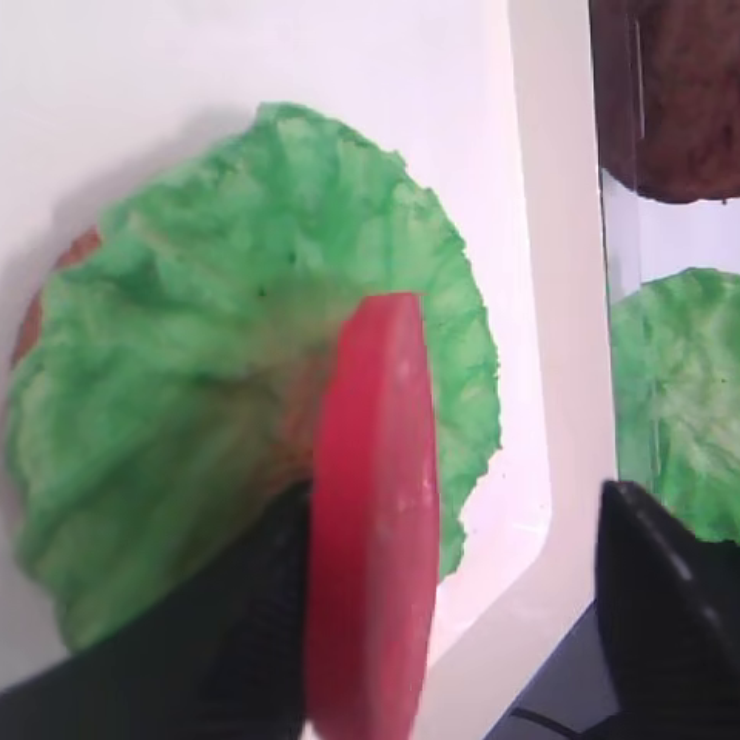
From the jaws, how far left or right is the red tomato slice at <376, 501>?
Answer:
left by 1.3 cm
